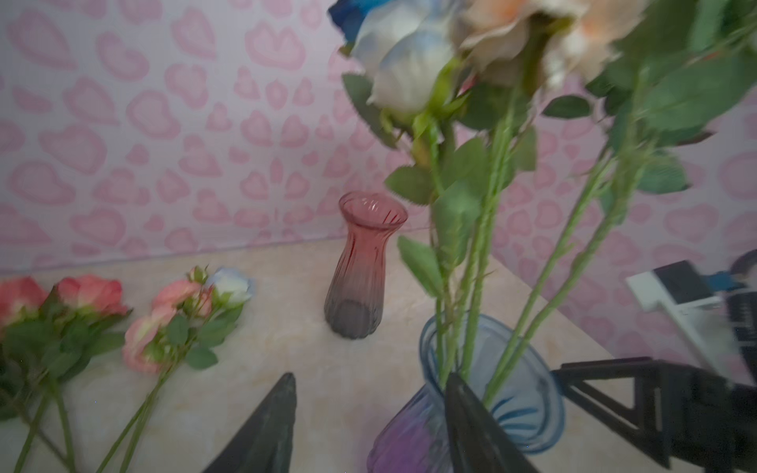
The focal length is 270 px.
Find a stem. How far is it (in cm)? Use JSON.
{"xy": [53, 381], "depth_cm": 31.0}
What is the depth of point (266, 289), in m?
0.507
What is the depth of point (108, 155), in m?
0.437
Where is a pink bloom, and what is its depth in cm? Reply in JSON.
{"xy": [85, 291], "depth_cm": 37.5}
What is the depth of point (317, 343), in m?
0.434
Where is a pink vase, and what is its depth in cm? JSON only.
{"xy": [348, 296], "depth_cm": 40.7}
